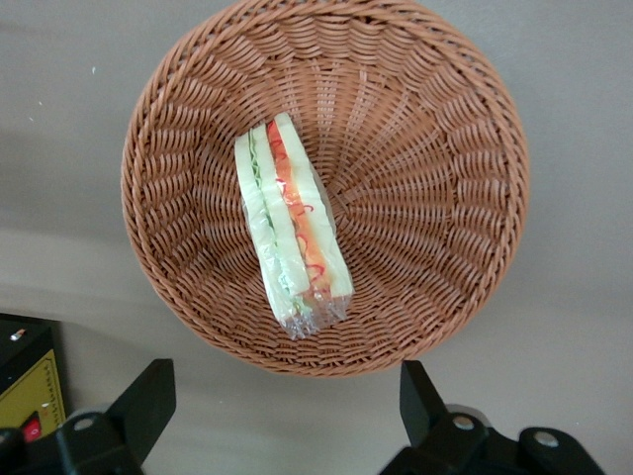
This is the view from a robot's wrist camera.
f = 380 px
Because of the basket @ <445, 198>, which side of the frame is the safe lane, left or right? left
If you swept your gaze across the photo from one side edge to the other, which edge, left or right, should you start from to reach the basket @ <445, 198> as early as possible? right
